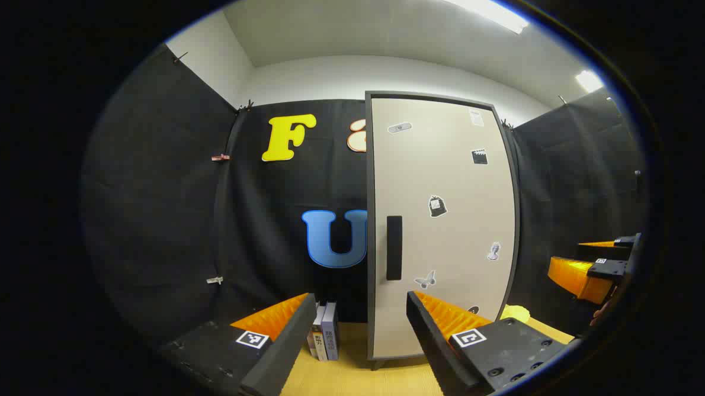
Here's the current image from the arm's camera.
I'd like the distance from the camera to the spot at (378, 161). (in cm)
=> 41.2
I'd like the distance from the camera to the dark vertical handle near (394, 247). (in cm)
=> 35.4
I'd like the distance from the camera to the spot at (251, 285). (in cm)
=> 80.1
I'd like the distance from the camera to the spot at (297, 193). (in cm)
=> 88.3
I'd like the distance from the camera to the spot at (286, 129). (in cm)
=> 94.9
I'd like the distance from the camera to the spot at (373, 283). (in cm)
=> 37.0
